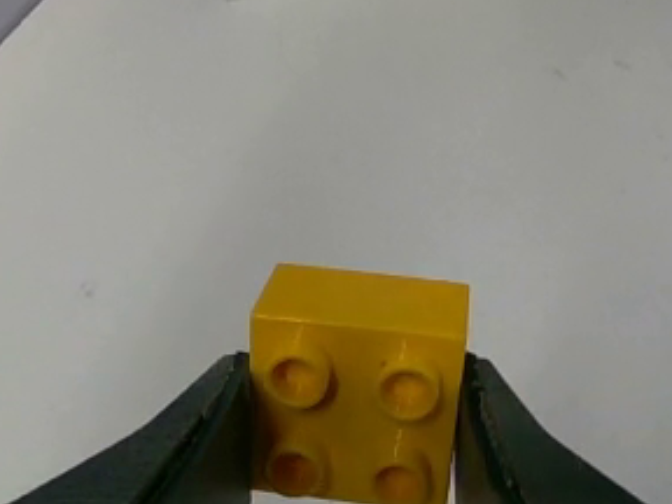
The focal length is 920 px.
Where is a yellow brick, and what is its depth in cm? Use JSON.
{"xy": [355, 353], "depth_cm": 13.1}
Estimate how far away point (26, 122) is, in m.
0.503
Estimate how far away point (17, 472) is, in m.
0.411
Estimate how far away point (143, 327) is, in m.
0.444
